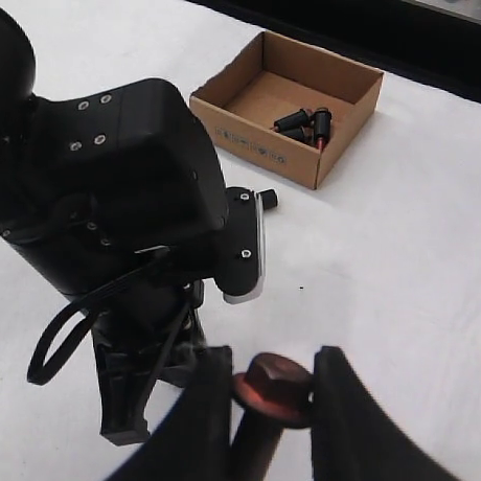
Q1. For a 70 mm opening, is the cardboard box narrow enough? (yes/no)
A1. No.

Q2. Please tell me the depth of the bolt as seen from the camera. (Unit: millimeters) Roughly is fine. Just the number.
A2. 101

Q3. I want to know how far the cardboard box is from the camera. (Unit: millimeters) Roughly is fine. Just the number.
A3. 509

